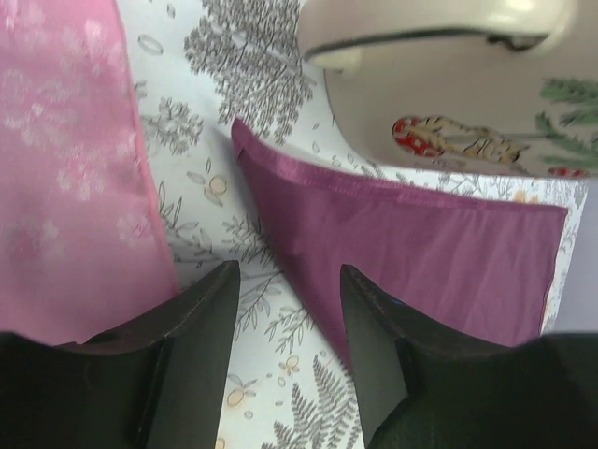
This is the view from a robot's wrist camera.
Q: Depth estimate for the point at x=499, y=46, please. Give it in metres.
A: approx. 0.104 m
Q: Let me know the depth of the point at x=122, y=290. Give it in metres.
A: approx. 0.113 m
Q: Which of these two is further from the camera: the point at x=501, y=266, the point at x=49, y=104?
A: the point at x=501, y=266
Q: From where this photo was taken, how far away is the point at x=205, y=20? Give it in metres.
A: approx. 0.127 m
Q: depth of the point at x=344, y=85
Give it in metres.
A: approx. 0.158 m
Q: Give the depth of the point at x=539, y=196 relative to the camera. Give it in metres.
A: approx. 0.379 m
